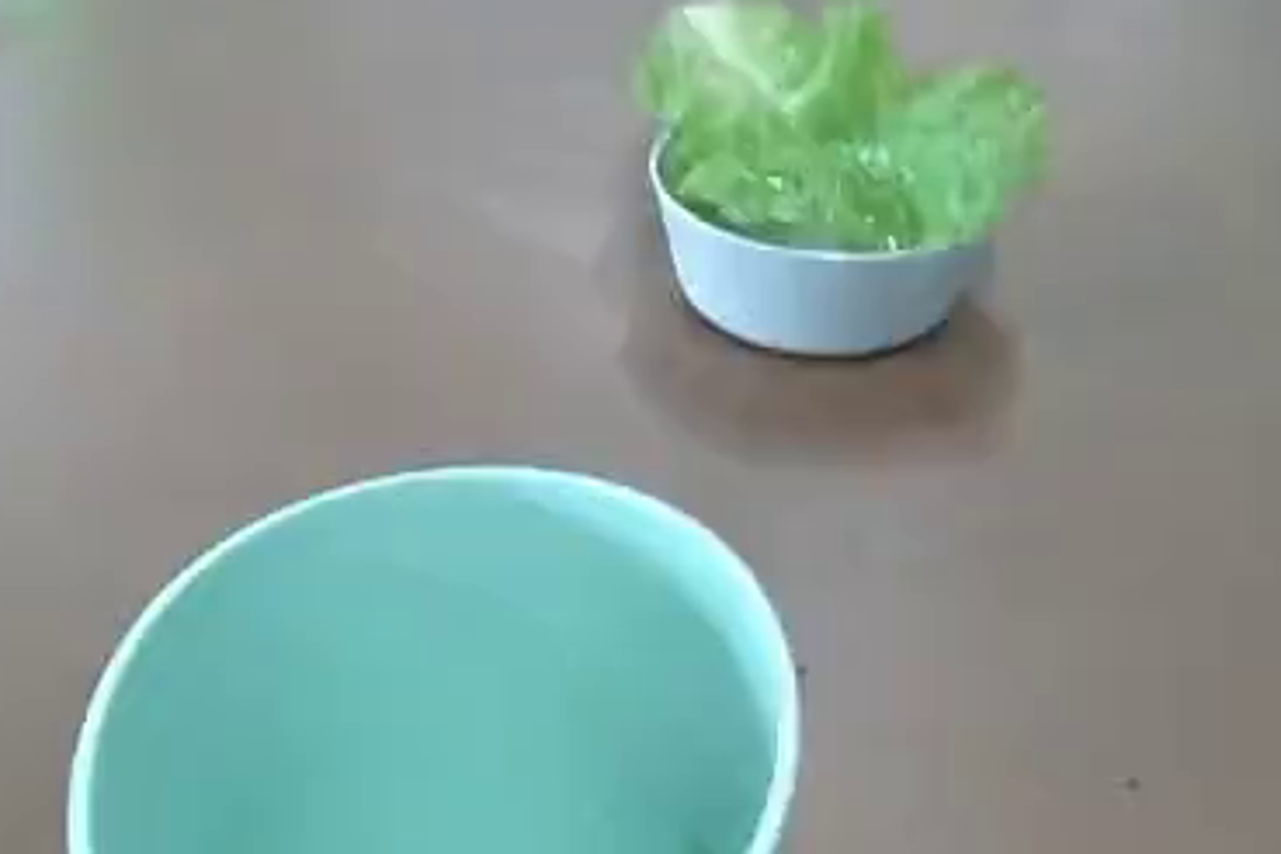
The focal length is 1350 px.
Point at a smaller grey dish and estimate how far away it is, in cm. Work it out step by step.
Position in the image: (810, 289)
Endpoints: (660, 225), (948, 316)
Apparent span = sqrt((948 - 660)^2 + (316 - 225)^2) = 302 px
Actual span: about 9.8 cm
Distance = focal length * actual span / apparent span = 1350 * 9.8 / 302 = 43.8 cm
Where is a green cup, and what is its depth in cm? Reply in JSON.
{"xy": [439, 852], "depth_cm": 17.1}
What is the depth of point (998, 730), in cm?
32.5
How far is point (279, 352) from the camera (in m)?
0.45
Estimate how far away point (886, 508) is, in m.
0.39
